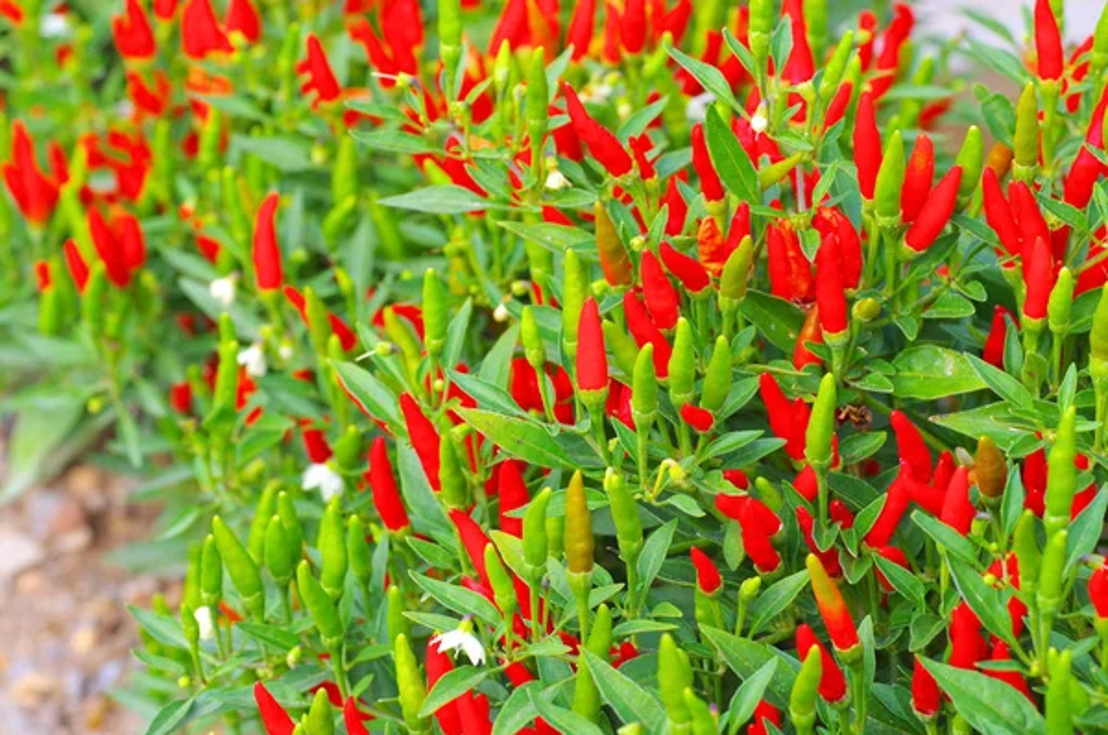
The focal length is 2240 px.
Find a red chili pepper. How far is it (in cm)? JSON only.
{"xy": [867, 146], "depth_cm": 69.0}
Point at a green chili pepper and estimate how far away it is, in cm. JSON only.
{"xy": [1060, 475], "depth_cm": 59.3}
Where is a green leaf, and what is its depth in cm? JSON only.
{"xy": [440, 200], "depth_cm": 76.8}
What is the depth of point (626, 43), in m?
0.883
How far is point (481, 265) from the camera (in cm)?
82.8
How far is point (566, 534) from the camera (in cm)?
64.2
